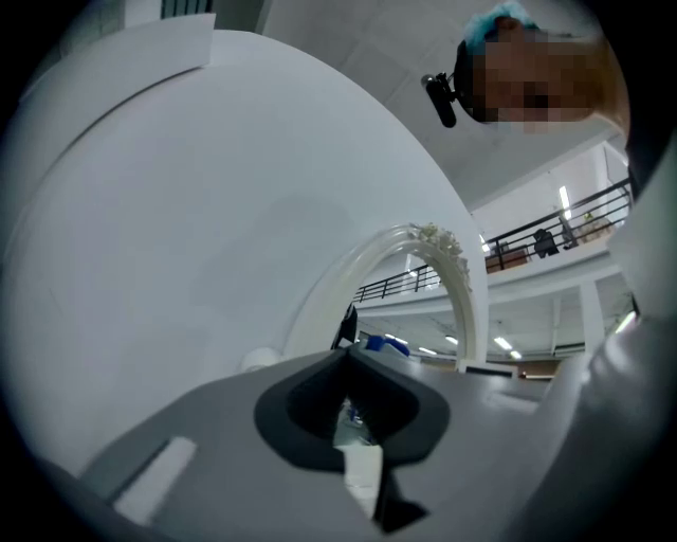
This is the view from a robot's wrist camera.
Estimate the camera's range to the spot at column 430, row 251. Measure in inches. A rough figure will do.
15 inches.
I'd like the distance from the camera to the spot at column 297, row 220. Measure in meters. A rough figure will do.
0.25 meters.
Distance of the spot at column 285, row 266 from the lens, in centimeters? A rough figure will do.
22 centimeters.
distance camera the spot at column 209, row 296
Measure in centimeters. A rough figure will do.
17 centimeters.
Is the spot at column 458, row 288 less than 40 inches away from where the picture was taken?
Yes.
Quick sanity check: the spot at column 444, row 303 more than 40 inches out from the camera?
Yes.
